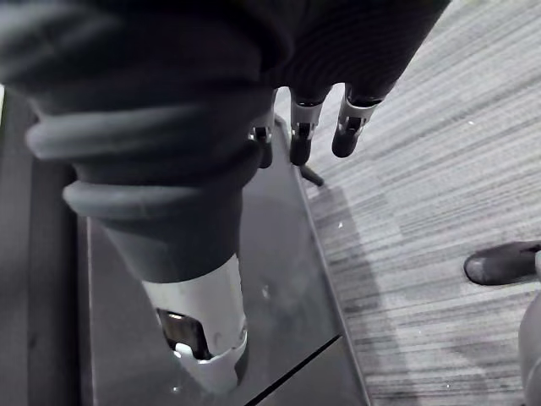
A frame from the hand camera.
depth order the spot at (x=35, y=370) vs the spot at (x=15, y=171) - farther ... The spot at (x=15, y=171).
the spot at (x=493, y=326) depth (from camera) ... 49 cm.
which farther the spot at (x=300, y=67) vs the spot at (x=390, y=293) ... The spot at (x=390, y=293).
point-to-point distance the spot at (x=15, y=171)–the spot at (x=209, y=345) ... 16 cm.
depth at the spot at (x=519, y=101) ... 51 cm.
estimated depth of the spot at (x=209, y=345) ... 8 cm.
measured distance the spot at (x=390, y=293) to the spot at (x=35, y=370) ... 65 cm.
